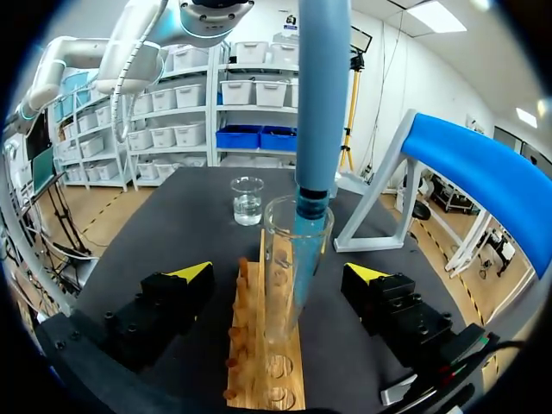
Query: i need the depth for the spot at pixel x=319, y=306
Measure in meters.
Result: 0.222m or so.
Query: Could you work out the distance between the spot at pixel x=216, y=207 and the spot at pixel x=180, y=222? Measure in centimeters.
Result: They're about 9.7cm apart.
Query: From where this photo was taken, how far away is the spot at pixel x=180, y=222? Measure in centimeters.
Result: Depth: 35.1cm.
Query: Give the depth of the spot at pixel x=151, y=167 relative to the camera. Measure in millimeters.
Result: I'd estimate 1782mm.
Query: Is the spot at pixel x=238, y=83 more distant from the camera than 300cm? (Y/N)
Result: N
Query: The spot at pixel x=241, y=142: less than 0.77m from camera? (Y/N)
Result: N
